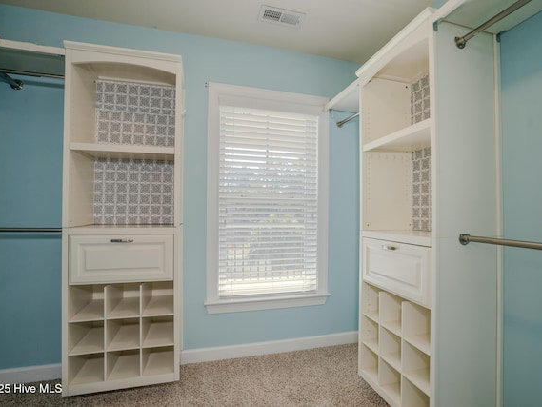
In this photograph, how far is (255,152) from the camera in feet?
7.87

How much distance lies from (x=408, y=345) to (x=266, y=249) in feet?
4.07

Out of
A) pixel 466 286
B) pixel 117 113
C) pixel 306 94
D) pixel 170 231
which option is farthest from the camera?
pixel 306 94

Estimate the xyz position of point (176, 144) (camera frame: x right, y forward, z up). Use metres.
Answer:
(-0.58, 1.78, 0.36)

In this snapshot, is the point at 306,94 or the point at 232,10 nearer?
the point at 232,10

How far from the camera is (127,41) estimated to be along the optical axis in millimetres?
2169

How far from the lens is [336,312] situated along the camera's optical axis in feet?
8.53

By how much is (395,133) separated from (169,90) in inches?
65.6

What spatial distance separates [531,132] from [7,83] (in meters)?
3.13

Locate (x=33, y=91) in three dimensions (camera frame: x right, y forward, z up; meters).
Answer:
(-1.64, 2.03, 0.77)

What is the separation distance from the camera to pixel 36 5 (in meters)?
1.99

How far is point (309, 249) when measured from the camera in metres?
2.53

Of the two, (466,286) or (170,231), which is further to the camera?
(170,231)

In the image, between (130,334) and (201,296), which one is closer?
(130,334)

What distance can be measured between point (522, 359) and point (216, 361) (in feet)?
6.41

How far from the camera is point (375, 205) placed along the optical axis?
1.92 meters

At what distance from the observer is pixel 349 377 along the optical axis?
204 cm

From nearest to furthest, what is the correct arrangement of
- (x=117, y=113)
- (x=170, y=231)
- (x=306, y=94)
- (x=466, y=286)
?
(x=466, y=286), (x=170, y=231), (x=117, y=113), (x=306, y=94)

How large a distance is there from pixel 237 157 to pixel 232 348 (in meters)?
1.55

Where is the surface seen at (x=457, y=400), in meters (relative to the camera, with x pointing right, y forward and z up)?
(0.91, 1.36, -0.96)

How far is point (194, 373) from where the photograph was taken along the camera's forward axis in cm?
212

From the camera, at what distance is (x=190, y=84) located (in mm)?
2276

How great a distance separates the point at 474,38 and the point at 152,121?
2091 mm
